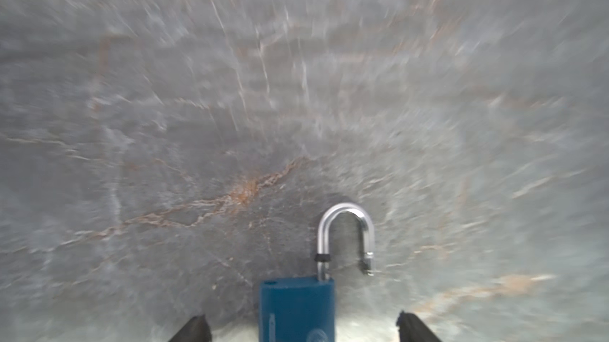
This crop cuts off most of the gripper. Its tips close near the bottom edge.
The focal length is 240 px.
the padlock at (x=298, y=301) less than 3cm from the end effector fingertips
Yes.

